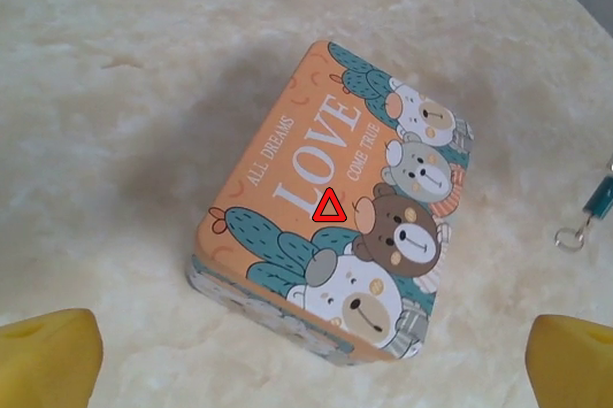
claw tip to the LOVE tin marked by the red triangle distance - 157 millimeters.
